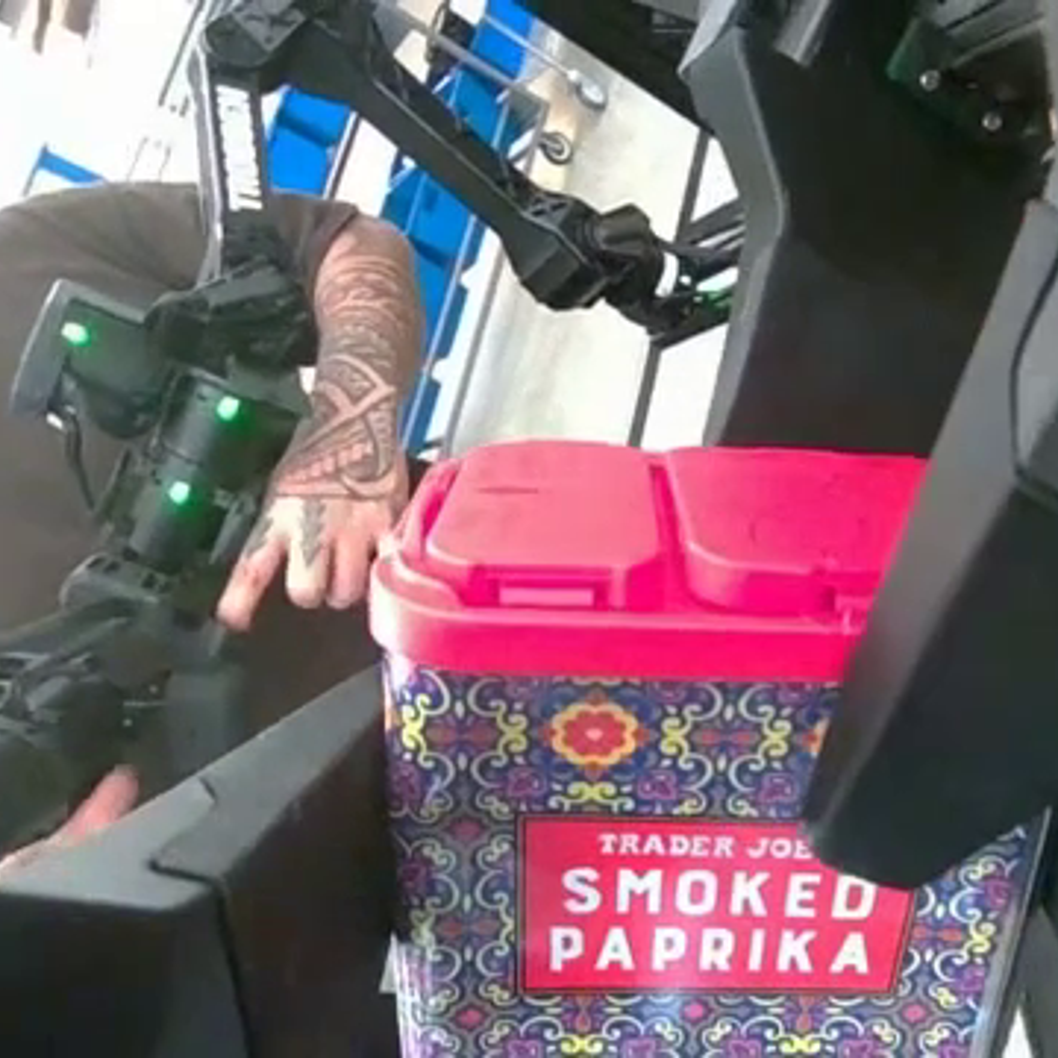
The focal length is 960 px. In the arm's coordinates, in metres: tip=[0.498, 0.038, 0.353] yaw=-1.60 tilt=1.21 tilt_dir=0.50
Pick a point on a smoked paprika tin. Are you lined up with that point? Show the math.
Smoked paprika tin: pixel (621, 592)
Going straight down, the gripper lands at: (731, 694)
Error right in the image: about 0.017 m, after correcting for the viewing angle (in raw pixels, the point is left of the landing spot)
Error up in the image: about -0.004 m
Image right, in the arm's axes = (cos(yaw), sin(yaw)) = (cos(-1.60), sin(-1.60)) = (-0.029, -1.000)
Image up, in the arm's axes = (-sin(yaw), cos(yaw)) = (1.000, -0.029)
Move = error right * image right + error up * image up = 0.017 * (-0.029, -1.000) + (-0.004) * (1.000, -0.029) = (-0.004, -0.017) m
Goal = tip + move = (0.498, 0.038) + (-0.004, -0.017) = (0.494, 0.021) m
Length of the move = sqrt((-0.004)^2 + (-0.017)^2) = 0.017 m
Lined up (within 0.02 m)? 0.017 < 0.02, so yes
